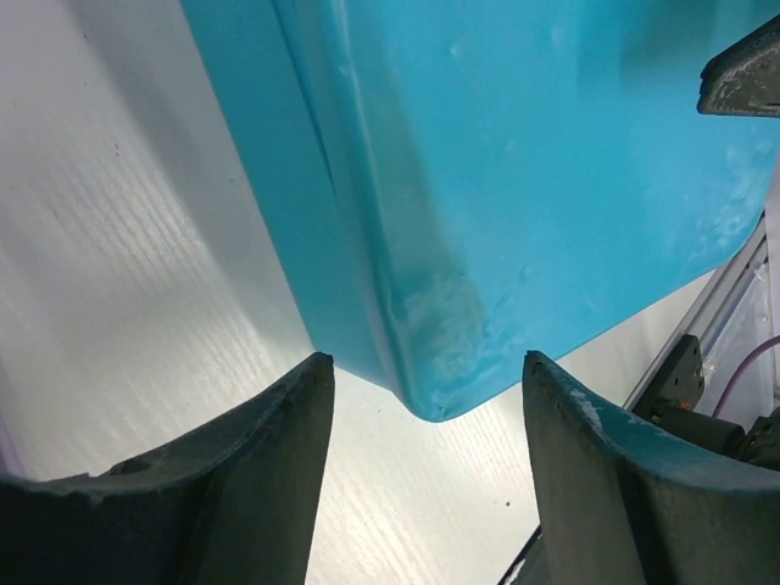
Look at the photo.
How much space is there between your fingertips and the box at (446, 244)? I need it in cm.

roughly 3.4 centimeters

